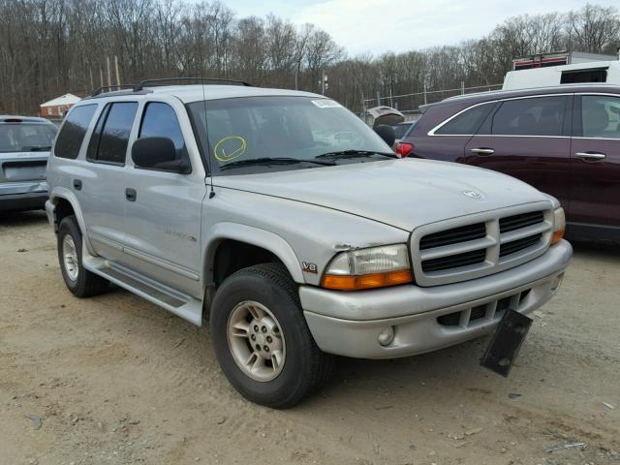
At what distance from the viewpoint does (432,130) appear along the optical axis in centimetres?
713

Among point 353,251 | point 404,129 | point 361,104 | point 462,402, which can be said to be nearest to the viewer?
point 353,251

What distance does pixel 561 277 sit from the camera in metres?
3.46

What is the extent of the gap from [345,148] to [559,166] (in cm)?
306

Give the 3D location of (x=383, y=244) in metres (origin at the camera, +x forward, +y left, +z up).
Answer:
(2.63, -0.34, -0.06)

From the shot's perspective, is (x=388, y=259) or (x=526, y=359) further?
(x=526, y=359)

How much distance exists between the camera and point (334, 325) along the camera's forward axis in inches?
105

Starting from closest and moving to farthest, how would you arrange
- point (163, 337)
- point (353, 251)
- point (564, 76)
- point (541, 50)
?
1. point (353, 251)
2. point (163, 337)
3. point (564, 76)
4. point (541, 50)

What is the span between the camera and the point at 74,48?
74250 millimetres

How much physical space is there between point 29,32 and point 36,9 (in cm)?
380

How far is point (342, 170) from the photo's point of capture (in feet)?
11.7

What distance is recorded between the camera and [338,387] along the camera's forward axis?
3.42 m

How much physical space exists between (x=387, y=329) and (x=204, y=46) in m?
51.1

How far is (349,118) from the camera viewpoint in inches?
178

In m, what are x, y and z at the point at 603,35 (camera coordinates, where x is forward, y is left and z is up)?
(65.38, -33.77, 22.72)

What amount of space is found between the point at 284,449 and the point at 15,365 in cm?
217

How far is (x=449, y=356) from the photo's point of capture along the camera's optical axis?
3797mm

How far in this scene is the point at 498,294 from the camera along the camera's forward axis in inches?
114

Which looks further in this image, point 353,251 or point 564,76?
point 564,76

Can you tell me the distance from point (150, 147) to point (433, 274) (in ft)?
6.04

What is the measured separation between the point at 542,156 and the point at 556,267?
3.20 meters

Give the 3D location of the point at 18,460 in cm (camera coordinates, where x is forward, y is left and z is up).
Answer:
(280, 144, -112)

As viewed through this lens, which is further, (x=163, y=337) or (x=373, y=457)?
(x=163, y=337)
